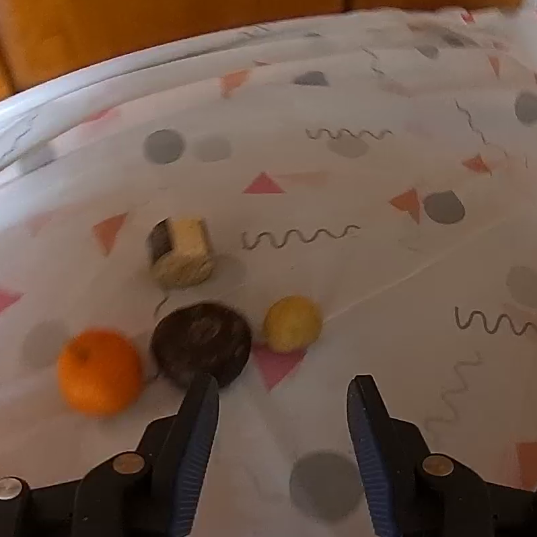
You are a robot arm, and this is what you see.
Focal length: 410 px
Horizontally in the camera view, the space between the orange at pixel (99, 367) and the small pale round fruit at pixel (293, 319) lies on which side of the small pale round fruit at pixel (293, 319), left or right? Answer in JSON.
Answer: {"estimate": "left"}
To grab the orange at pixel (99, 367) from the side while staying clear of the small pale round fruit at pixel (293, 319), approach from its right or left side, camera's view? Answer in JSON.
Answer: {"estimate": "left"}
